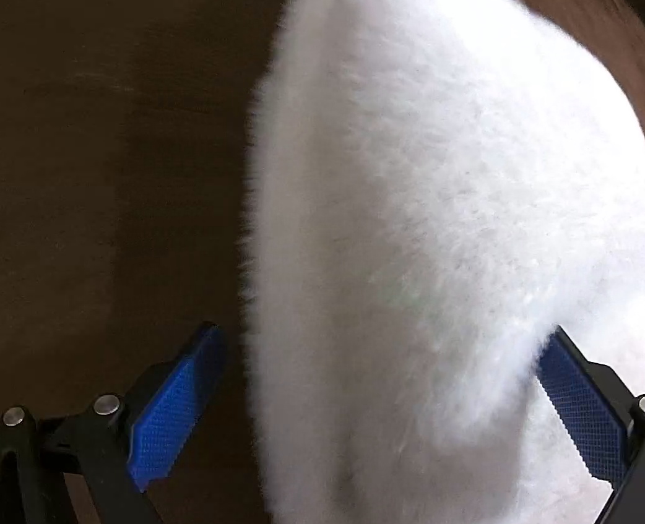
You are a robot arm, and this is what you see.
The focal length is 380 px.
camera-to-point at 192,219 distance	11.9 cm
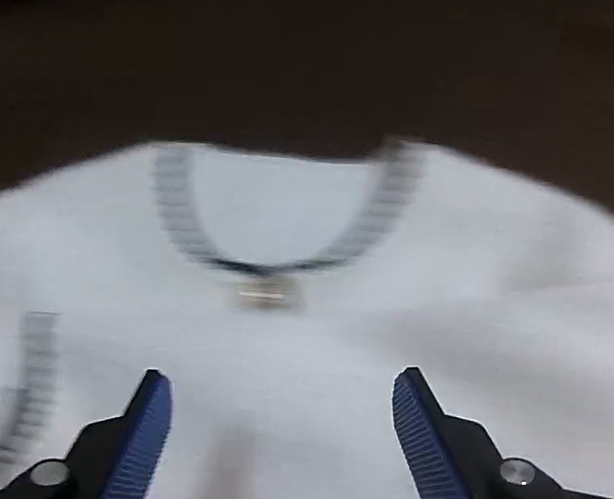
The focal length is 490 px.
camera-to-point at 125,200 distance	30.6 cm
